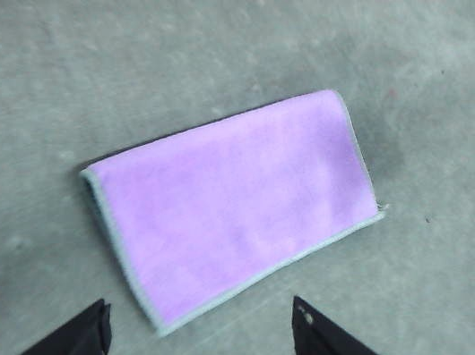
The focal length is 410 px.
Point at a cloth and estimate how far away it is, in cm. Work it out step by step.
Pixel: (219, 203)
Opposite edges: (206, 124), (270, 272)
Span in the image = √((270 − 206)² + (272 − 124)²) = 161 px
True span ≈ 12.4 cm
Distance = focal length × true span / span in the image = 410 × 12.4 / 161 = 31.6 cm
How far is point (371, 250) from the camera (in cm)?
35.9
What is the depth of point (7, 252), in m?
0.254
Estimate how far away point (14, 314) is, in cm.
24.6
